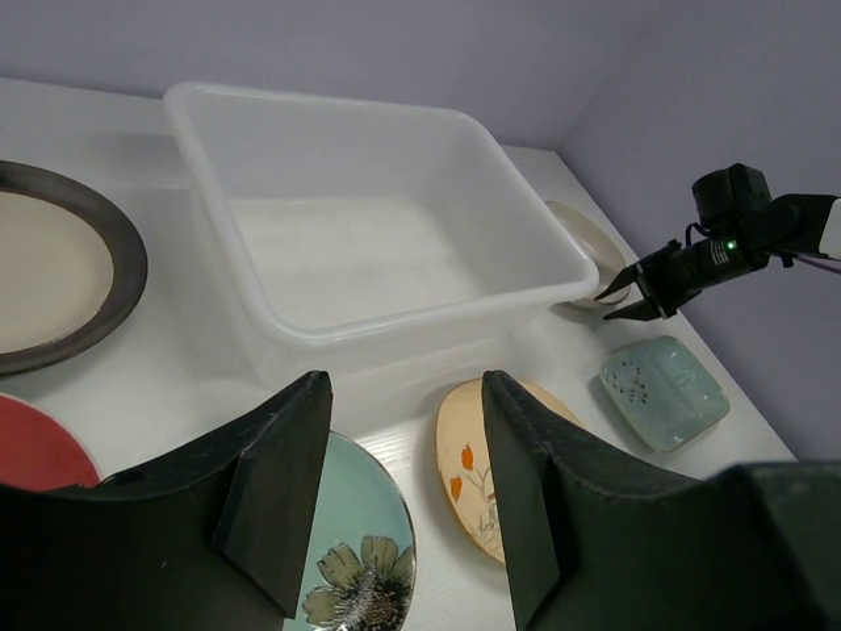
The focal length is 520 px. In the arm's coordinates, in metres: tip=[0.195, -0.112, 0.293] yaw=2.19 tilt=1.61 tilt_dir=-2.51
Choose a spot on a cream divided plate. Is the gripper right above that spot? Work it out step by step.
Cream divided plate: at (71, 250)
Going straight down, the gripper lands at: (245, 603)
Offset right in the picture ≈ -0.206 m
Offset up in the picture ≈ 0.254 m
Picture right, in the arm's axes = (cos(yaw), sin(yaw)) = (cos(2.19), sin(2.19)) = (-0.580, 0.814)
Picture up, in the arm's axes = (-sin(yaw), cos(yaw)) = (-0.814, -0.580)
Move = offset right · picture right + offset up · picture up = -0.206 · (-0.580, 0.814) + 0.254 · (-0.814, -0.580) = (-0.087, -0.315) m
Target = tip + move = (0.195, -0.112) + (-0.087, -0.315) = (0.108, -0.427) m
Length of the move = √((-0.087)² + (-0.315)²) = 0.327 m
Lined up (within 0.02 m)? 0.327 ≥ 0.02, so no
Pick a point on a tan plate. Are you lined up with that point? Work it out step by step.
Tan plate: at (463, 456)
Going straight down, the gripper lands at: (245, 603)
Offset right in the picture ≈ 0.173 m
Offset up in the picture ≈ 0.142 m
Picture right, in the arm's axes = (cos(yaw), sin(yaw)) = (cos(2.19), sin(2.19)) = (-0.580, 0.814)
Picture up, in the arm's axes = (-sin(yaw), cos(yaw)) = (-0.814, -0.580)
Move = offset right · picture right + offset up · picture up = 0.173 · (-0.580, 0.814) + 0.142 · (-0.814, -0.580) = (-0.216, 0.058) m
Target = tip + move = (0.195, -0.112) + (-0.216, 0.058) = (-0.021, -0.054) m
Length of the move = √((-0.216)² + 0.058²) = 0.224 m
Lined up (within 0.02 m)? 0.224 ≥ 0.02, so no
